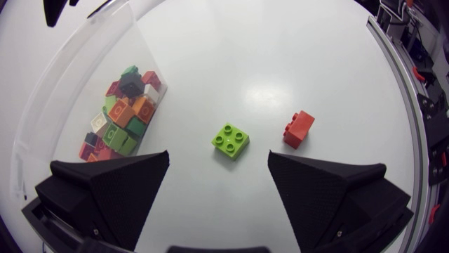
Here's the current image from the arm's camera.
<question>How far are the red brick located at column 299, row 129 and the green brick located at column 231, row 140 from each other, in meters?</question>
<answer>Straight line: 0.075 m.</answer>
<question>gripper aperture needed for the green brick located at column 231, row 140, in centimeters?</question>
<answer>About 3.4 cm.</answer>
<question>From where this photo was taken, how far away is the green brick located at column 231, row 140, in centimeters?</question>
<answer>It's 17.6 cm away.</answer>
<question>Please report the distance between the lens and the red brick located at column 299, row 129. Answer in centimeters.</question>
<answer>Roughly 15.0 cm.</answer>
